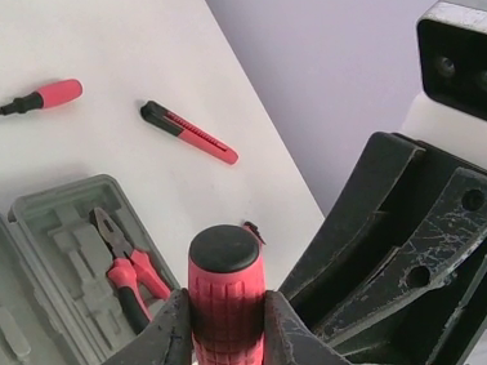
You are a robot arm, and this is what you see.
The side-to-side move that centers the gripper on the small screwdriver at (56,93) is 17.5cm to the left.
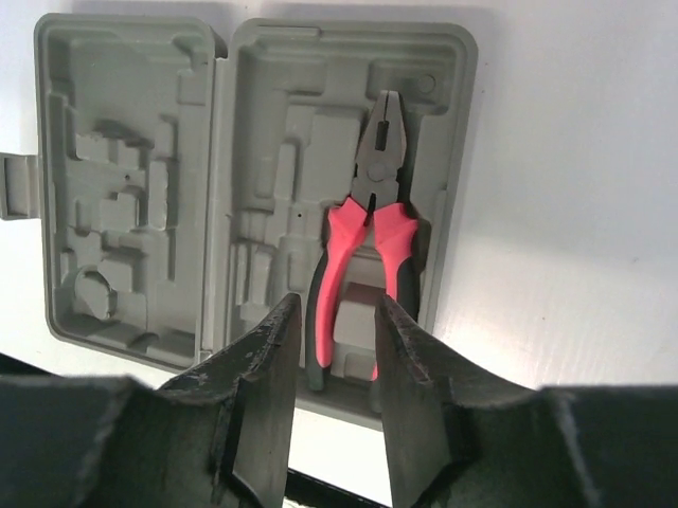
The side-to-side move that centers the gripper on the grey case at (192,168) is 8.6cm to the left.
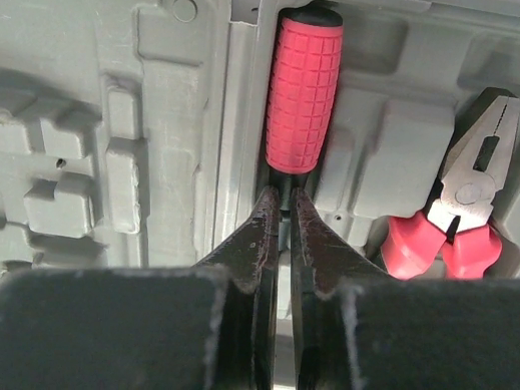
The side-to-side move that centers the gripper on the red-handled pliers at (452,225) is 6.6cm to the right.
